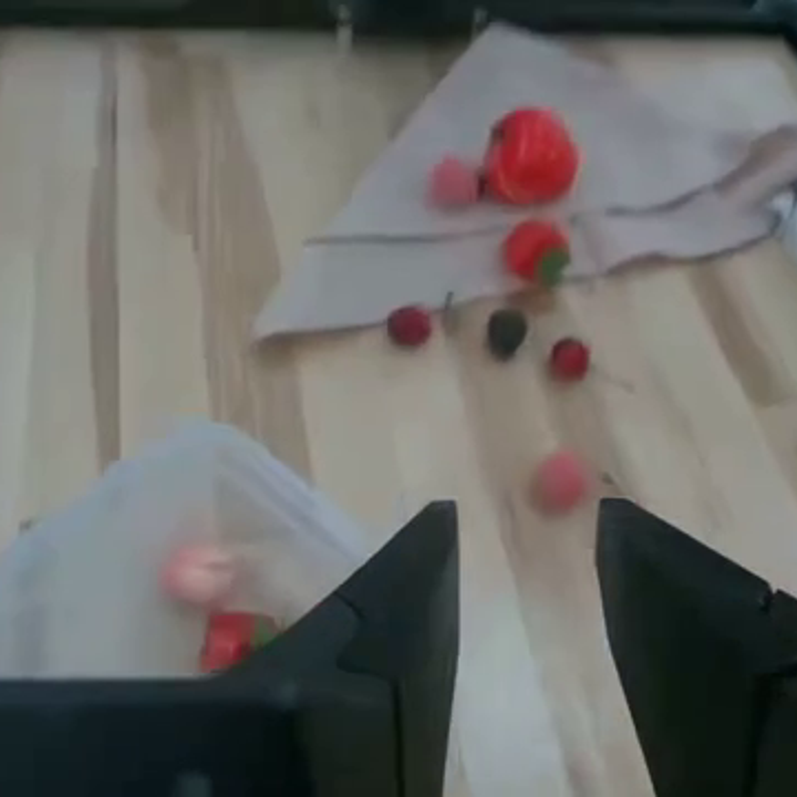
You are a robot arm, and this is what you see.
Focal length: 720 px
<question>Scanning this photo from top to bottom, which of the black berry at (x=505, y=333) or the big red tomato at (x=528, y=153) do you reach last?</question>
<answer>the black berry</answer>
<question>Would the dark red berry at (x=570, y=357) survive a crop that discards everything to the left of the gripper?</question>
<answer>yes</answer>
<question>Which way, right or left, should the dark red berry at (x=570, y=357) be pushed, as seen from the camera, to bring it to the middle of the picture?</question>
<answer>left</answer>
